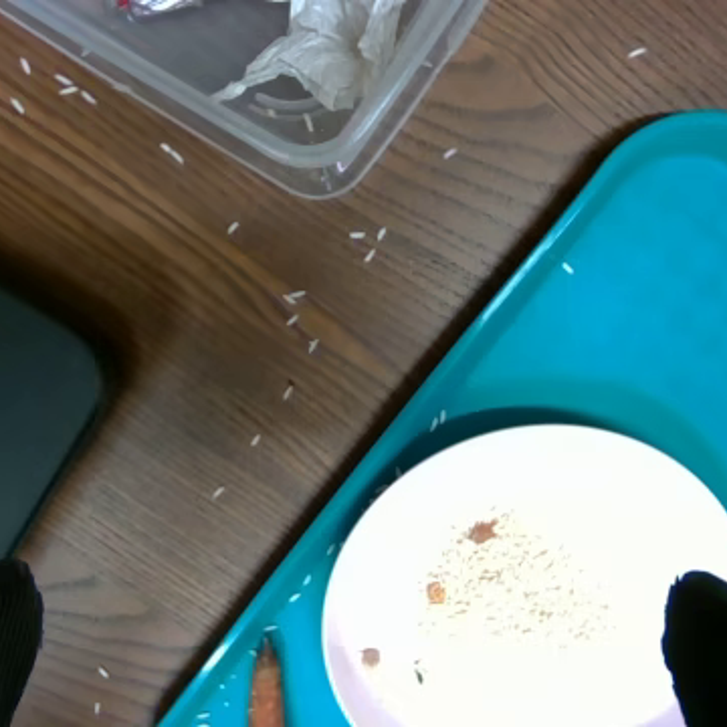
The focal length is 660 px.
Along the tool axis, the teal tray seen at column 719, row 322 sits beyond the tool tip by nineteen centimetres.
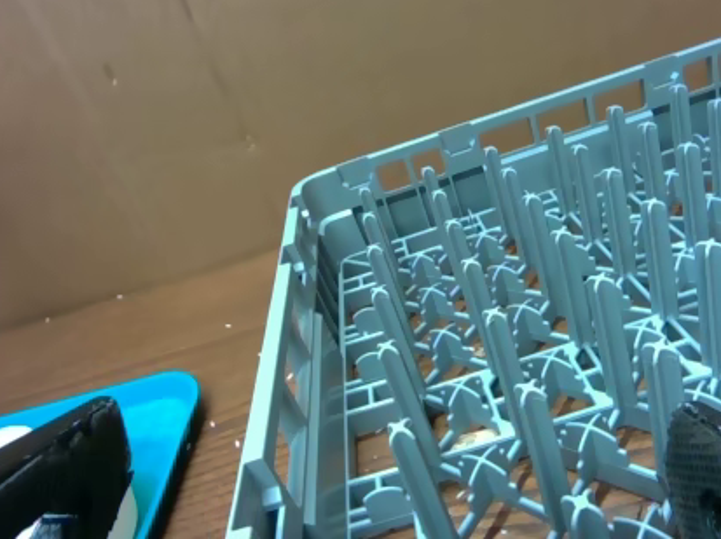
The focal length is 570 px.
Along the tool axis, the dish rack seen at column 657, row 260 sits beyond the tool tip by twenty-one centimetres.
